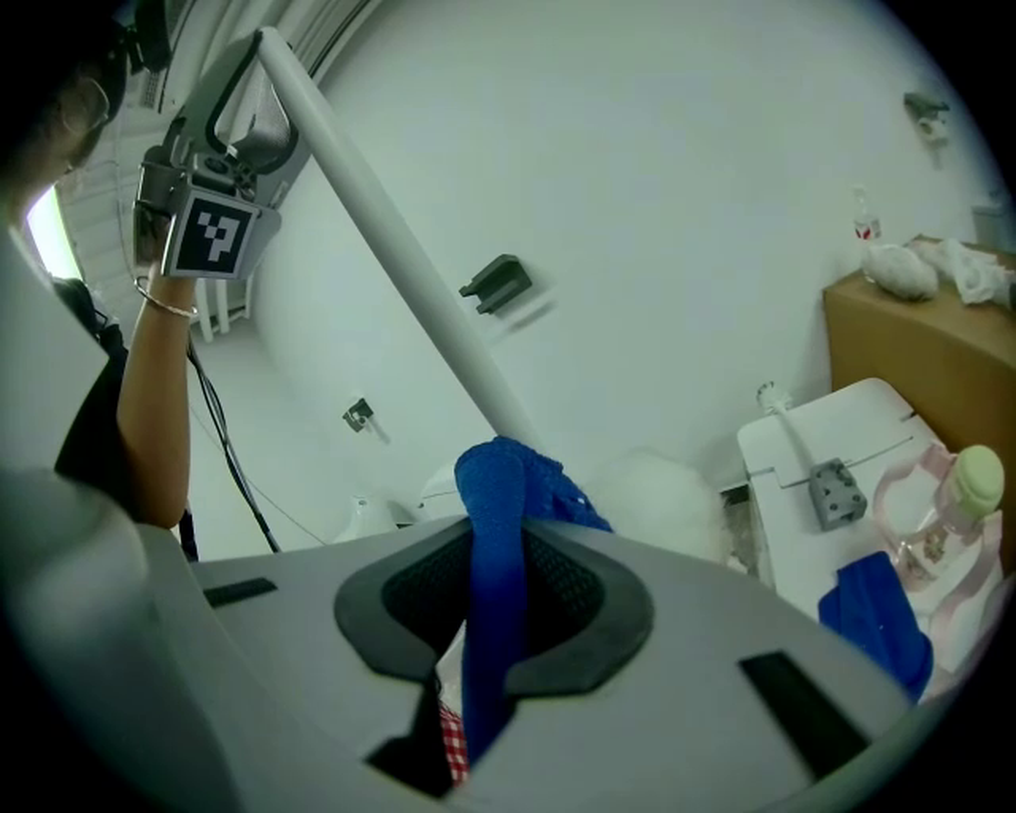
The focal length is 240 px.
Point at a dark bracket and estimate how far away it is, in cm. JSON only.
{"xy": [502, 280], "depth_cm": 62.2}
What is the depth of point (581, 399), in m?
0.75
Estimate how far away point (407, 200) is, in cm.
65.4
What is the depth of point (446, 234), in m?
0.67
